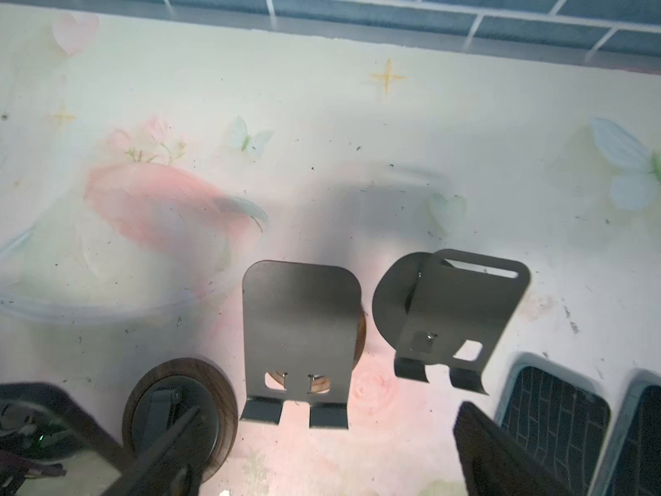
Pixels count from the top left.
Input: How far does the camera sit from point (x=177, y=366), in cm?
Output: Point (x=177, y=366) sits about 22.7 cm away.
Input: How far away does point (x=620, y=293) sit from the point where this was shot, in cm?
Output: The camera is 23.6 cm from point (x=620, y=293).
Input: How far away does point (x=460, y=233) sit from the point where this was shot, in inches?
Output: Approximately 9.8 in.
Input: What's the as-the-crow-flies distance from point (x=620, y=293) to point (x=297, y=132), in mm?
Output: I'd say 311 mm.
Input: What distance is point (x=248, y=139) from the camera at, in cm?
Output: Approximately 27.4 cm.
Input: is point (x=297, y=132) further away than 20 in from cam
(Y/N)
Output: N
